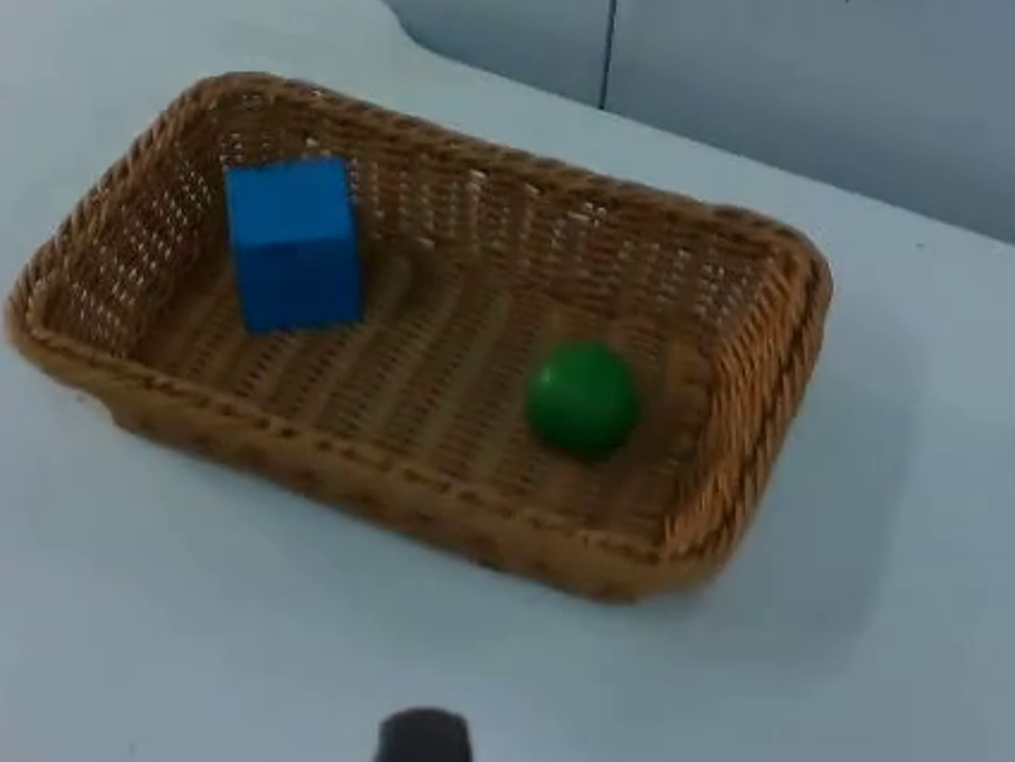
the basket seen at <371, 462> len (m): 0.29
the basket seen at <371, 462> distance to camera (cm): 51
